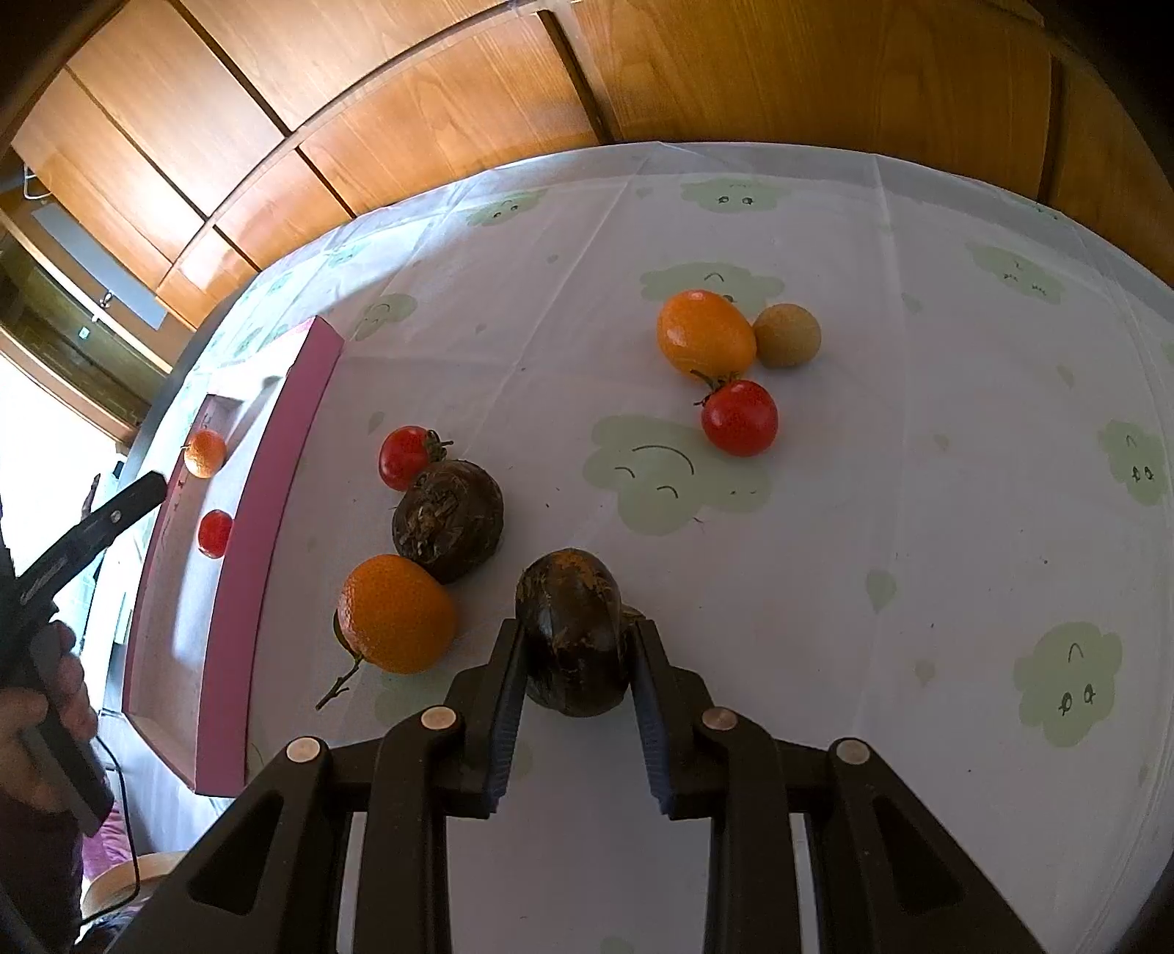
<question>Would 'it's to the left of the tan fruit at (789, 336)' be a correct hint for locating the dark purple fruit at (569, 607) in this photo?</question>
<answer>Yes</answer>
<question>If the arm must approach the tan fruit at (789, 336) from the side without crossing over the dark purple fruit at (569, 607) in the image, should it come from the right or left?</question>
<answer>Right</answer>
